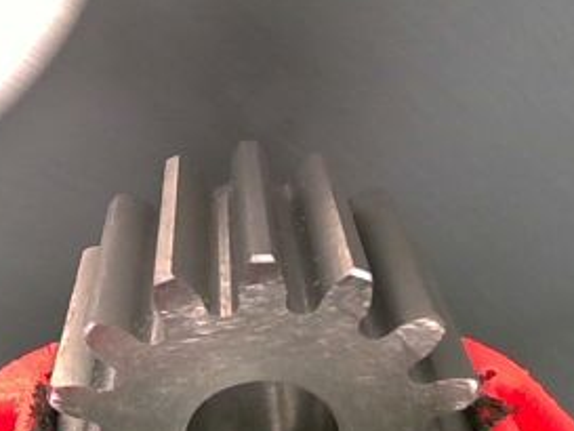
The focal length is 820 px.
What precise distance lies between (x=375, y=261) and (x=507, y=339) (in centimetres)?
9.2

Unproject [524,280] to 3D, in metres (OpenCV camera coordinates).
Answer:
(0.045, 0.012, 0.164)

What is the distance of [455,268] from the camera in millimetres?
160

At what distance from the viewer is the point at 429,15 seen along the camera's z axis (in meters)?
0.141

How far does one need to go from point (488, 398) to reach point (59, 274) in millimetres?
91

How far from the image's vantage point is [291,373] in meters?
0.077

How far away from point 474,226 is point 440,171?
1.3cm

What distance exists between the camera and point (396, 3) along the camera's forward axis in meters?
0.139

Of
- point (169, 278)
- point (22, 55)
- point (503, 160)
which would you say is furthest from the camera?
point (503, 160)

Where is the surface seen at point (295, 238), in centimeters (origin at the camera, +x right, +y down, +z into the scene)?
(0.1, 0.2, 8.5)

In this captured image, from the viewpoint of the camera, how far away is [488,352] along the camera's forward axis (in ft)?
0.287

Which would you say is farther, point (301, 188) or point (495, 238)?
point (495, 238)

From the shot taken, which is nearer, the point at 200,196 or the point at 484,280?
the point at 200,196

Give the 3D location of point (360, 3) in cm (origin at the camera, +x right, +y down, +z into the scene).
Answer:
(1.2, -3.6, 13.8)

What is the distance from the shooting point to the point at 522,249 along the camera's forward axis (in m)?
0.161

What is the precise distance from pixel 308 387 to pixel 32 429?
0.026 m

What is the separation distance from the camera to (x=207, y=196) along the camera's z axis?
0.092 meters

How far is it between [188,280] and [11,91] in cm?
7.2

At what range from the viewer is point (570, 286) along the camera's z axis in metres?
0.166

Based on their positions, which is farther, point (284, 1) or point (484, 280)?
point (484, 280)

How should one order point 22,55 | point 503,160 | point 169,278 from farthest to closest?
point 503,160 → point 22,55 → point 169,278

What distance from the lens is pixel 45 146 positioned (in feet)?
0.457

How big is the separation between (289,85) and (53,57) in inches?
1.61
